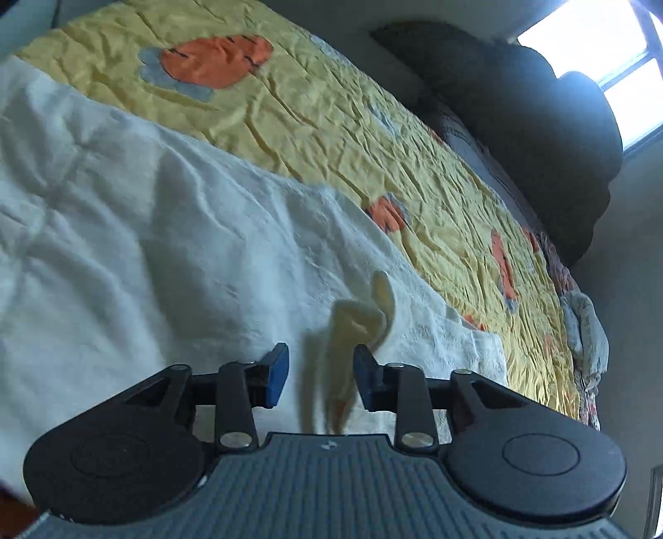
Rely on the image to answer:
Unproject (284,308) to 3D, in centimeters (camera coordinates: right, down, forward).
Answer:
(-2.4, 1.7, 17.1)

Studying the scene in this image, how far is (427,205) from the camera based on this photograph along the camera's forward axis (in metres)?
0.399

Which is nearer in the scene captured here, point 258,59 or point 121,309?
point 121,309

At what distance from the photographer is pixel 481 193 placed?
25.75 inches

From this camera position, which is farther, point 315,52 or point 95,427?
point 315,52

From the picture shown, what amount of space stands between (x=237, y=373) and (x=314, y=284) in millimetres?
113

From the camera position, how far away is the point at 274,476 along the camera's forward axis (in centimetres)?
5.1

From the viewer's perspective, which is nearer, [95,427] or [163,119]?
[95,427]

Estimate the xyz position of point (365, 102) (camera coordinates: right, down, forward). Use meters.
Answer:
(0.062, -0.282, 0.440)

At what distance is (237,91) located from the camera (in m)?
0.251

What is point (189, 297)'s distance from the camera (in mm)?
144

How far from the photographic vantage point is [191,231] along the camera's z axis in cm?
15.4

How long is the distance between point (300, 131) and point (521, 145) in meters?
1.493

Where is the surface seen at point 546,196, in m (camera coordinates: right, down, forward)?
(1.304, -0.476, 1.453)

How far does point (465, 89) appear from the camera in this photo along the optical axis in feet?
3.597

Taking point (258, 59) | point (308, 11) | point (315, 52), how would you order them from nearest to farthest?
1. point (258, 59)
2. point (315, 52)
3. point (308, 11)

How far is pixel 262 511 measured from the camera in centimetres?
4.3

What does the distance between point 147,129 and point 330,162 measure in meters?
0.186

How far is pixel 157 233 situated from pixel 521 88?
155.4 cm

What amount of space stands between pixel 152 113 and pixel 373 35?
1.235 metres

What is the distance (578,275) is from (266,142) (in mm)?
2589

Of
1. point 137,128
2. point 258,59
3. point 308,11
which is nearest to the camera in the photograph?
point 137,128

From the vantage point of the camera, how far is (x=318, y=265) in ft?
0.688
